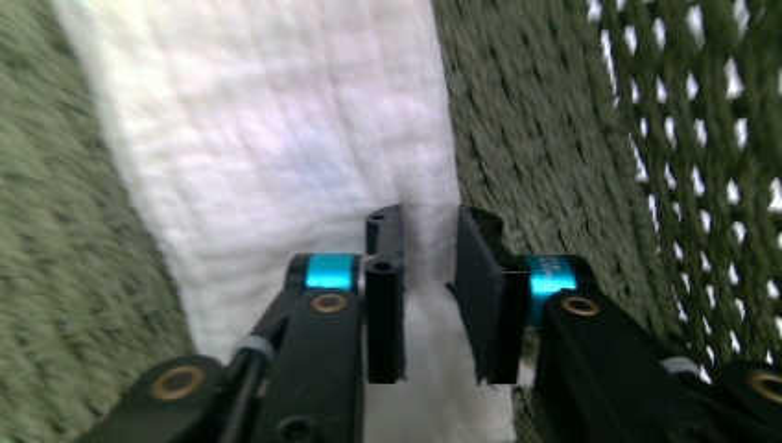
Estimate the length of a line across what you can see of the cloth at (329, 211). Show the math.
True span ≈ 8.6 cm
Edge pixels: (159, 246), (457, 185)
Span in the image = √((457 − 159)² + (246 − 185)²) = 304 px
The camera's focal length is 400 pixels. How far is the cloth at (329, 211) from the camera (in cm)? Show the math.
Distance = focal length × true span / span in the image = 400 × 8.6 / 304 = 11.3 cm
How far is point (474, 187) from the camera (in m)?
0.122
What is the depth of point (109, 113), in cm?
10.3
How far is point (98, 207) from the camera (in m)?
0.107
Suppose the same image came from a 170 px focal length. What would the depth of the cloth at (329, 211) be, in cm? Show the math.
Distance = focal length × true span / span in the image = 170 × 8.6 / 304 = 4.8 cm
